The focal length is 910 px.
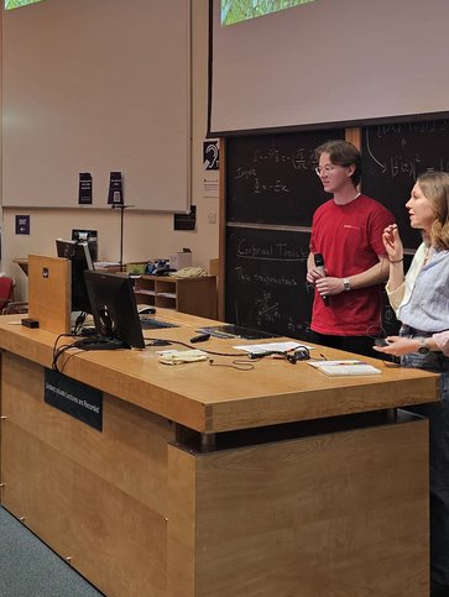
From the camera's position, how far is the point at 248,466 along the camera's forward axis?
2.59m

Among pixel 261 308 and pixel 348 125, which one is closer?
pixel 348 125

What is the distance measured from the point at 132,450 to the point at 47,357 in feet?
2.11

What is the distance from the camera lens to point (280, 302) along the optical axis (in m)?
5.36

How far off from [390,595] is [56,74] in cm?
570

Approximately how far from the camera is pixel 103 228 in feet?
23.5

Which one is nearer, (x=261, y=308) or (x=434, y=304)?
(x=434, y=304)

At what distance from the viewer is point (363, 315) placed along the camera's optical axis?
3.79m

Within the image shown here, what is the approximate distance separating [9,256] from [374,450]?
19.7 feet

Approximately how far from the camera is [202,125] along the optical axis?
19.9 ft

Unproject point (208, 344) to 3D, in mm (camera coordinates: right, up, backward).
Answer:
(-56, -159, -3395)

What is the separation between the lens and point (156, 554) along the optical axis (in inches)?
113

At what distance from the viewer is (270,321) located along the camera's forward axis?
5451 mm

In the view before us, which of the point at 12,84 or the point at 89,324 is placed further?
the point at 12,84

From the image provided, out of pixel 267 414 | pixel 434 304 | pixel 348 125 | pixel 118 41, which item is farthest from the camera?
pixel 118 41

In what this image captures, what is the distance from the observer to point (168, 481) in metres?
2.68

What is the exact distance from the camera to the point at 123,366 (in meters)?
2.99

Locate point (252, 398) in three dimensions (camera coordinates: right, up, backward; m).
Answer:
(0.08, -0.27, -2.54)

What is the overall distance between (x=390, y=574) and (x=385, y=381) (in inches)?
23.5

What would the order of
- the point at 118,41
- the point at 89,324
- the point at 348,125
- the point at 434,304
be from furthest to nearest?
the point at 118,41
the point at 348,125
the point at 89,324
the point at 434,304

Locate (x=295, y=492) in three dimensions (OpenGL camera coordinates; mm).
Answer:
(202, -541, -2671)

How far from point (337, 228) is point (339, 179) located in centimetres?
22

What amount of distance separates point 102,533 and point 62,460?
0.39 m
